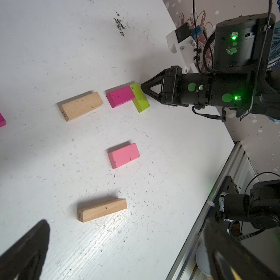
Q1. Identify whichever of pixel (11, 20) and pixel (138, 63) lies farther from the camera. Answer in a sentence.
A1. My answer is pixel (138, 63).

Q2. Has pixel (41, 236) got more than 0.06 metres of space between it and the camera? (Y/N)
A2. Y.

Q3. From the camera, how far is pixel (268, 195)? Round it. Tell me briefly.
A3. 0.38 metres from the camera.

